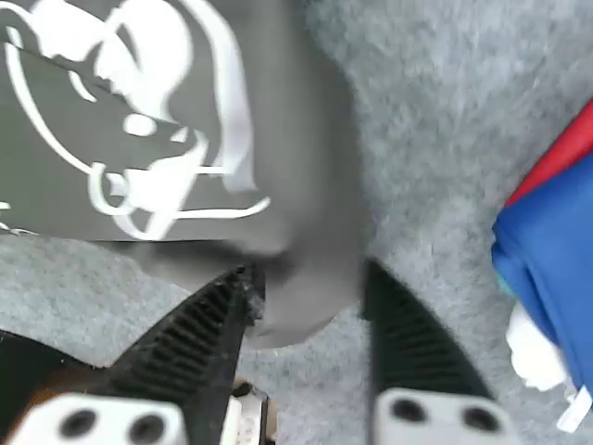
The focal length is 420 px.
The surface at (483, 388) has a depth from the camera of 8.2 cm.
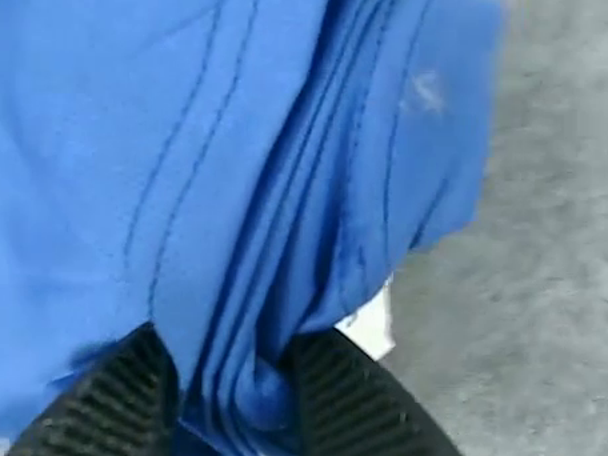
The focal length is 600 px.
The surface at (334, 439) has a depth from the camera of 9.4 cm.
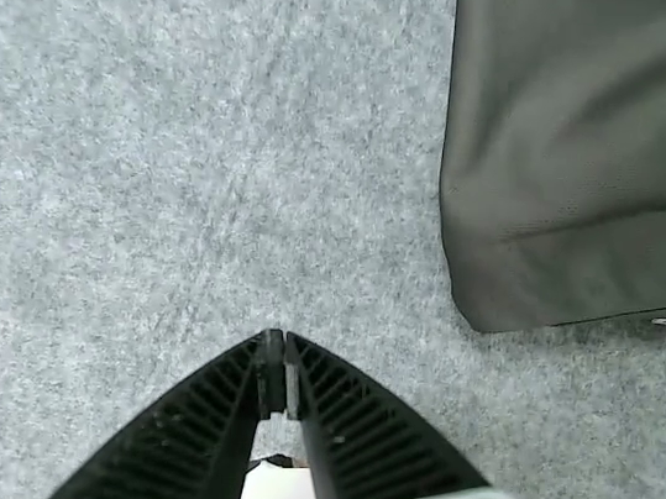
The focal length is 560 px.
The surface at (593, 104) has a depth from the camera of 23.8 cm.
